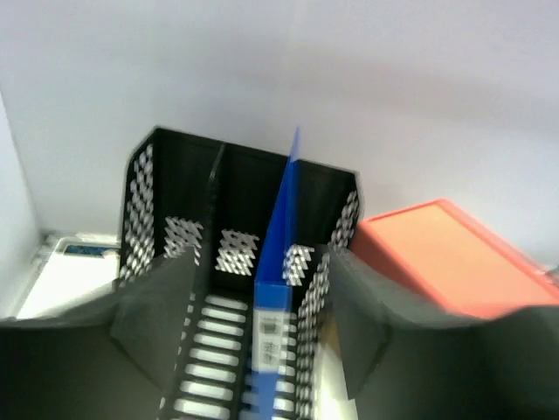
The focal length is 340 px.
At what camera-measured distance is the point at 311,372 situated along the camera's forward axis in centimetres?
42.7

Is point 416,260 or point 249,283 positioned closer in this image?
point 416,260

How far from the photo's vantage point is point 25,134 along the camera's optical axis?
0.51m

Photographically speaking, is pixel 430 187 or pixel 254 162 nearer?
pixel 254 162

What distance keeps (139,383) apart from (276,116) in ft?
1.66

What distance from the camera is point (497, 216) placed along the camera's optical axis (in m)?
0.73

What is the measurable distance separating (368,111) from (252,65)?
0.650 ft

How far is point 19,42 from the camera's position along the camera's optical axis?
1.426ft

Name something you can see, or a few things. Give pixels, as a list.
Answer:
- flat blue plastic folder [279, 227]
- black mesh file holder [175, 219]

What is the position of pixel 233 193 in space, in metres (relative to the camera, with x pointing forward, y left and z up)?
(0.448, 0.051, 0.025)

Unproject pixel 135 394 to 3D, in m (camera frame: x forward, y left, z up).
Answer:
(0.070, 0.028, -0.037)

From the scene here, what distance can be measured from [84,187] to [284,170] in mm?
369

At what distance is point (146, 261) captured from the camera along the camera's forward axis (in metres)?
0.46

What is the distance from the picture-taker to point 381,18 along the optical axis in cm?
46.8

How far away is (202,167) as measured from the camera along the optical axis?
0.44 metres

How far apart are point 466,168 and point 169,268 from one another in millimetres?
676

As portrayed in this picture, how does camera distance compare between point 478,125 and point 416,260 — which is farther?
point 478,125

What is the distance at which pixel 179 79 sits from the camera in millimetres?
485
